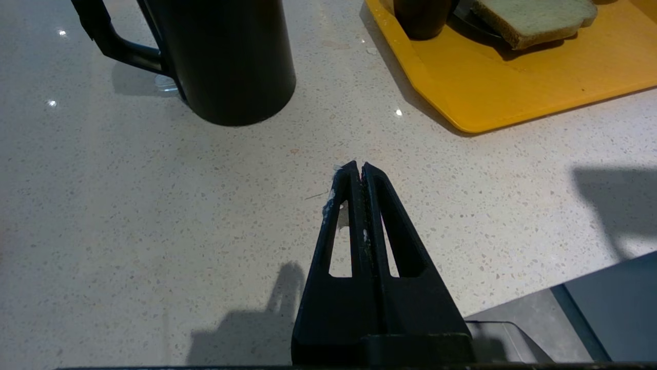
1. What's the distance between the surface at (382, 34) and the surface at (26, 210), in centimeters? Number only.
45.3
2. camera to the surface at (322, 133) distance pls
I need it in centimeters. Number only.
37.2
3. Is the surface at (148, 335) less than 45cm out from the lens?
Yes.
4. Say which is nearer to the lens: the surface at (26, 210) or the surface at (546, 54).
surface at (26, 210)
